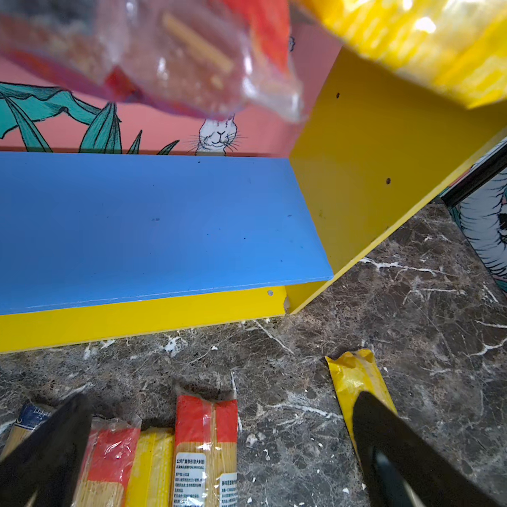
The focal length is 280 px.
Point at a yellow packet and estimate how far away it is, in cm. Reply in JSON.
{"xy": [150, 479], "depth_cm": 31.9}
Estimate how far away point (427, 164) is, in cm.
23.9
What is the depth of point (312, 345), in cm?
46.8
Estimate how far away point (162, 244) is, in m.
0.341
